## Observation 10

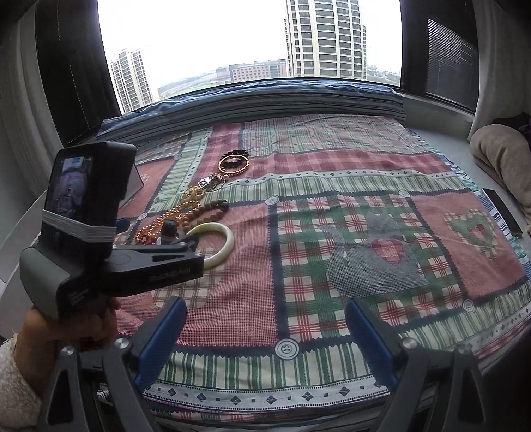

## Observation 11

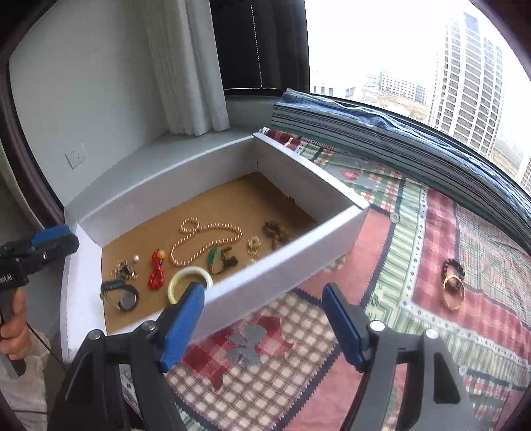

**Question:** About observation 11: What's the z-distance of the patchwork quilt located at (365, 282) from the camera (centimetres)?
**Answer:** 28.6

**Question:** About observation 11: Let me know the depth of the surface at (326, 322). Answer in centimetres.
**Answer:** 25.5

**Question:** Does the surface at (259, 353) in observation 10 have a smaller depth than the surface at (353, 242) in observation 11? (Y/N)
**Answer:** Y

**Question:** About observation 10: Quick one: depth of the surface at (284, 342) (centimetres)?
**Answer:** 18.8

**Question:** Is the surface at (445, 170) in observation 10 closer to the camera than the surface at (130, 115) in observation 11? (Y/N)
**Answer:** Y

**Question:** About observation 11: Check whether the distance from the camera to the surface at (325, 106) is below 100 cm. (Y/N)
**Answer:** Y

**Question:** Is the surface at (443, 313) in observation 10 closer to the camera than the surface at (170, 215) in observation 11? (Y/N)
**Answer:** Y

